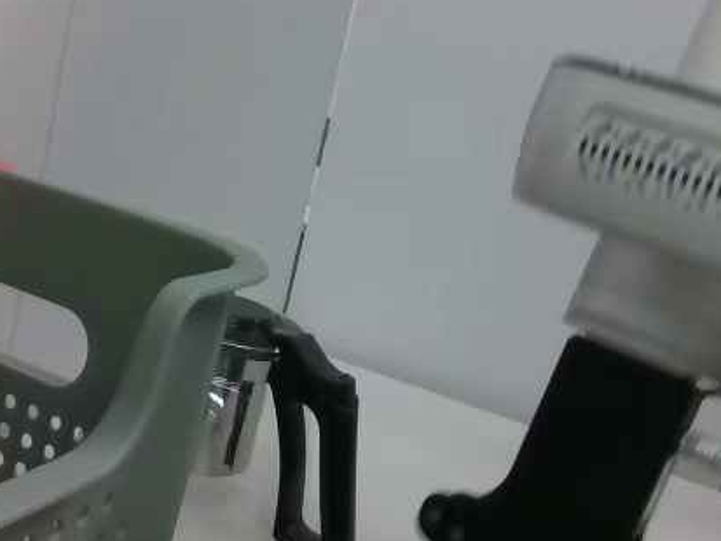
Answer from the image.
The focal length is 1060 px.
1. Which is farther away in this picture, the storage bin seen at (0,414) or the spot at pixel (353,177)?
The spot at pixel (353,177)
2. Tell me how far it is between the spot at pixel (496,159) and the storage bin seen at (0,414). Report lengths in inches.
~23.0 inches
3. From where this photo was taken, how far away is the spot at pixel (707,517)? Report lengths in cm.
~77.6 centimetres
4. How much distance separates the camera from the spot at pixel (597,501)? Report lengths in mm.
~346 millimetres
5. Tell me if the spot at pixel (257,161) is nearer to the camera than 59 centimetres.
No
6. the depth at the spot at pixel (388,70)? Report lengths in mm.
~883 millimetres
